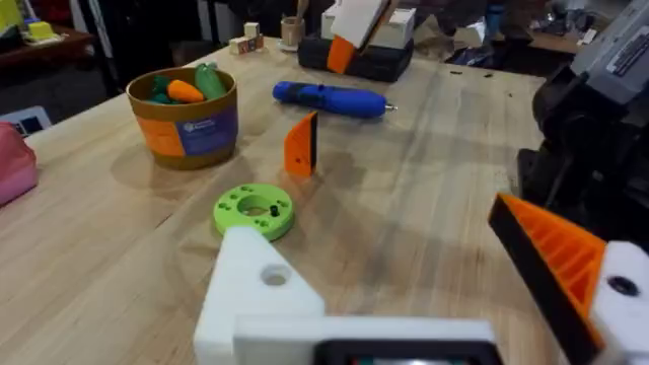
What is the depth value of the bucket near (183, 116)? 44.4 centimeters.
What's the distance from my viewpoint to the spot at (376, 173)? The camera is 51.1 centimeters from the spot at (376, 173).
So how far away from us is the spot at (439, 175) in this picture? 51.1 centimeters or so.
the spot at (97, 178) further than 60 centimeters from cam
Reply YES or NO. NO.
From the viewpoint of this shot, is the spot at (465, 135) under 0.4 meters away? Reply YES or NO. NO.
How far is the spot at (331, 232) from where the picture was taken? 41.4 centimeters or so.
